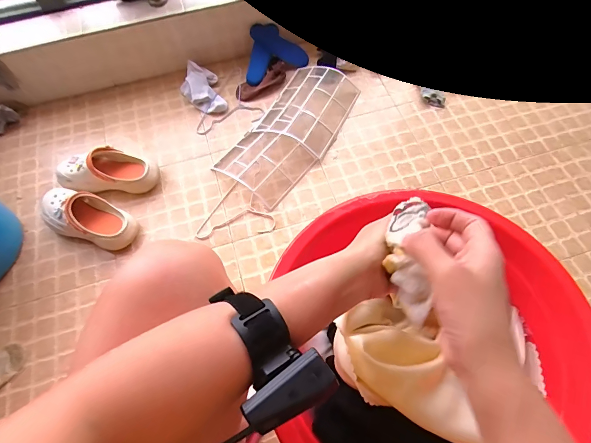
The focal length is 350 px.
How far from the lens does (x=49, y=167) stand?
3.480 feet

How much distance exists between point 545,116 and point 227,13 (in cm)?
104.6

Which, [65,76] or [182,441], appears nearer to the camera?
[182,441]

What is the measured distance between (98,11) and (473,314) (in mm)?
1308

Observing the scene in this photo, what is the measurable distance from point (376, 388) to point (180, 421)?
20.6 cm

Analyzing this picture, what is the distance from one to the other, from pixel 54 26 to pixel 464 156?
4.234ft

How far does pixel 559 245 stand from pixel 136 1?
54.89 inches

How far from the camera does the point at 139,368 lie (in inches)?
9.32

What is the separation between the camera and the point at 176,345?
0.254m

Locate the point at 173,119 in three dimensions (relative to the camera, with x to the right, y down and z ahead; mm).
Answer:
(-385, -320, 1094)

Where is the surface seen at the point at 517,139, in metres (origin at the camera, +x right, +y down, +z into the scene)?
(0.656, -0.243, 1.027)

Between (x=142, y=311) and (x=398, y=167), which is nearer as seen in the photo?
(x=142, y=311)

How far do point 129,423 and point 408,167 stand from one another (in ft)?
3.065

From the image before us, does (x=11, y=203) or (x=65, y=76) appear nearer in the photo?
(x=11, y=203)

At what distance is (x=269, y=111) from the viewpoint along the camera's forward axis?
1.109 m

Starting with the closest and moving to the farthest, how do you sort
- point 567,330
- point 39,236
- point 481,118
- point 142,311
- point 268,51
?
point 142,311 < point 567,330 < point 39,236 < point 481,118 < point 268,51

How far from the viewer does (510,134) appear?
1028 mm

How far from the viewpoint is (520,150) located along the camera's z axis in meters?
1.019

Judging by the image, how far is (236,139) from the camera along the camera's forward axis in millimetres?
1077

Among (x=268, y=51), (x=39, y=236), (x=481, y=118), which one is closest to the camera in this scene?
(x=39, y=236)

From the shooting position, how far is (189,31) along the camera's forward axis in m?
1.119

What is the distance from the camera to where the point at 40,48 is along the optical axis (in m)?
0.987

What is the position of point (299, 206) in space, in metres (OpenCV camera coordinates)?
(0.010, -0.040, 0.954)
